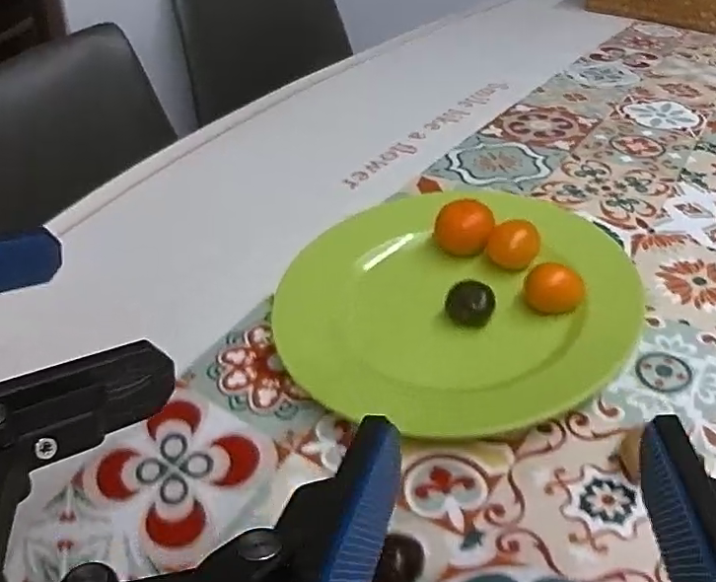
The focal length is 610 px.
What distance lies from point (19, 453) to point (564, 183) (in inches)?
17.86

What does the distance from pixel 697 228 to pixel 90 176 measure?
85.2 centimetres

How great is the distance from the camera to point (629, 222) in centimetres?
41.6

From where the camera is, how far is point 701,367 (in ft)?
0.974

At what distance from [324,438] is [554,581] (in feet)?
0.444

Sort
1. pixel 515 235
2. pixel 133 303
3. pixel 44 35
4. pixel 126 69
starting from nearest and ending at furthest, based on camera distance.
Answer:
pixel 515 235, pixel 133 303, pixel 126 69, pixel 44 35

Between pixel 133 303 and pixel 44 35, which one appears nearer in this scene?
pixel 133 303

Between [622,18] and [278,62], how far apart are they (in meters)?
0.670

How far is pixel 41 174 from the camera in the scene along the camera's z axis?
84.8 cm

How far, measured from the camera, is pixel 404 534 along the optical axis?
259 mm

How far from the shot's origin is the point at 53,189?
0.858 metres

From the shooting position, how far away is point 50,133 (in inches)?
33.49

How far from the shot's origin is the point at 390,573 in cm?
22.5

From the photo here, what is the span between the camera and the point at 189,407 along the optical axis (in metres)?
0.341

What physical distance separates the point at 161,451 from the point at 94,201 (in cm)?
34.0

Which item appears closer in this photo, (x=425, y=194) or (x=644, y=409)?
(x=644, y=409)

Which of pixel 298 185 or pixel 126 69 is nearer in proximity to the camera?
pixel 298 185

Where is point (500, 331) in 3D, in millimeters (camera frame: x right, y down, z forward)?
(81, 24, 342)

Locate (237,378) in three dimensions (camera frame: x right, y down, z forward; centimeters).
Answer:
(-7.3, 5.1, 35.4)

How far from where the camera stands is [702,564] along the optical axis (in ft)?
0.236

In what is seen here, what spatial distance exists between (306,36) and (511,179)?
0.869 metres

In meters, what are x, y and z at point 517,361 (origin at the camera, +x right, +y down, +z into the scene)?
(0.085, 0.039, 0.320)

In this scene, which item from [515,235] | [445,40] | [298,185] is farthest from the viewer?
[445,40]
